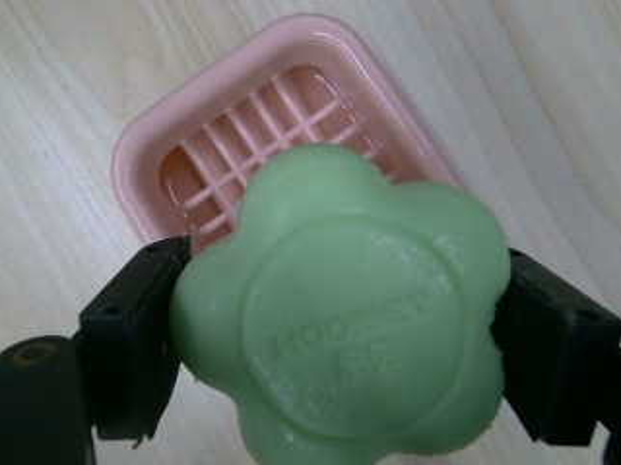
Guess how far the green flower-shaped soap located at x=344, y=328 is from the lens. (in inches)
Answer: 2.7
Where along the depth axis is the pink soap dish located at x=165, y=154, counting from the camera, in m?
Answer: 0.125
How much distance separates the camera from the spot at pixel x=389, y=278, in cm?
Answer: 6.8
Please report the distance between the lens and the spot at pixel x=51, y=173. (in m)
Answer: 0.152
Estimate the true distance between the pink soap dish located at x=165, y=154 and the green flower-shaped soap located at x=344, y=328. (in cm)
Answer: 8.4
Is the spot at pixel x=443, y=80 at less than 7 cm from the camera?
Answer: no
